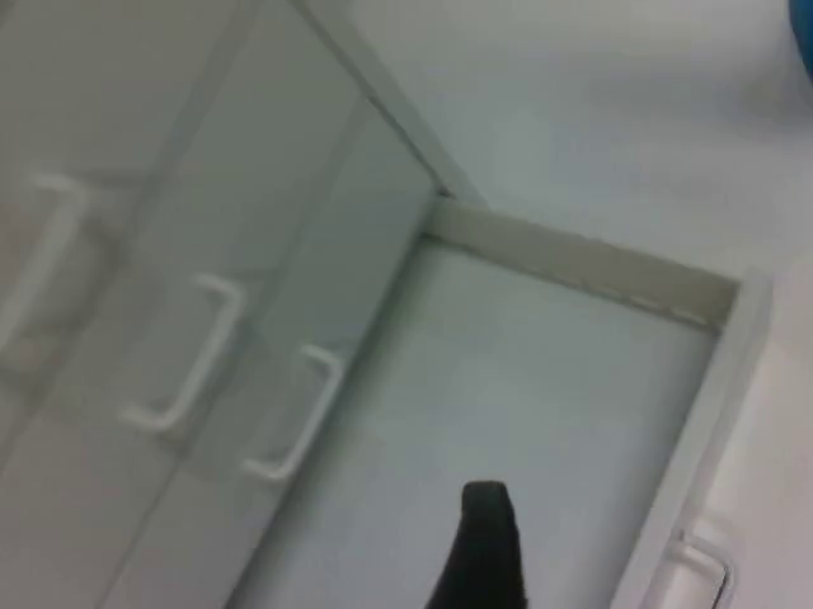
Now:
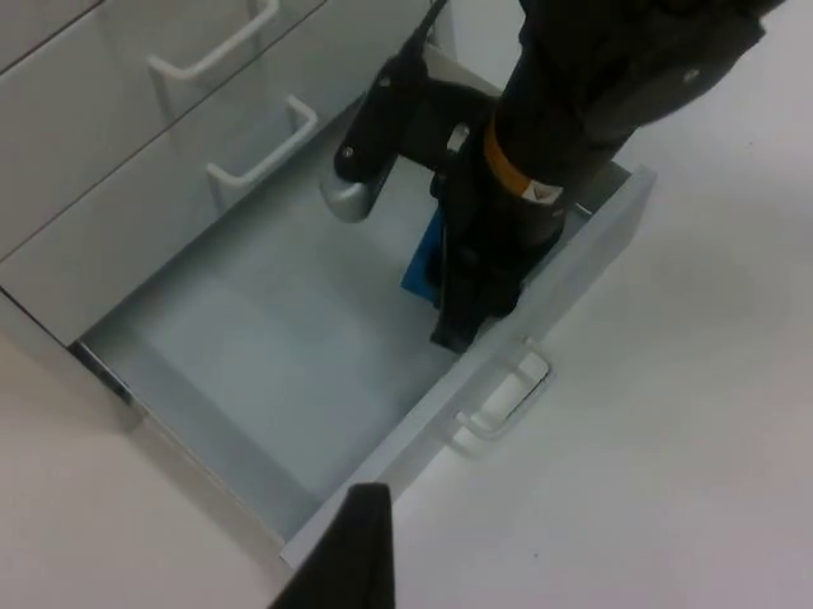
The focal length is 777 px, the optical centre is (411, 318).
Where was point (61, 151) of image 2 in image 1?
[68, 556]
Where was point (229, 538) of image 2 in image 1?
out of view
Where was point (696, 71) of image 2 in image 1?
moved
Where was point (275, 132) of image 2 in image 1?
[306, 388]
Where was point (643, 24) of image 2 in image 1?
moved
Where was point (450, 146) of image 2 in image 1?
moved
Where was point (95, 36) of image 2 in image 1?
[53, 431]
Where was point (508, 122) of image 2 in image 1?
moved
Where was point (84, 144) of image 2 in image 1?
[91, 534]
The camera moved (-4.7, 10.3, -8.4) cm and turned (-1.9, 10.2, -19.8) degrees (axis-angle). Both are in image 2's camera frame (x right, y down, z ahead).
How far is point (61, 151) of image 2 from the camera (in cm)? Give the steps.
In image 1: (68, 556)
Lens distortion: small
With the camera's turn undone = (68, 556) rotated by (1.9, -10.2, 19.8) degrees = (-173, 385)
Shift in x = -173 − 61 = -234 px
Pixels from centre = -173 − 411 = -584 px
Depth = (focal length × move right − pixels from centre × move ahead) / shift = (777 × (-4.7) − (-584) × (-8.4)) / (-234) = (-3651.9 − 4905.6) / (-234) = -8557.5 / (-234) = 36.6 cm
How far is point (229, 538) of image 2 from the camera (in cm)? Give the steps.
In image 1: out of view, so can't triangulate
Depth ≈ 46.9 cm
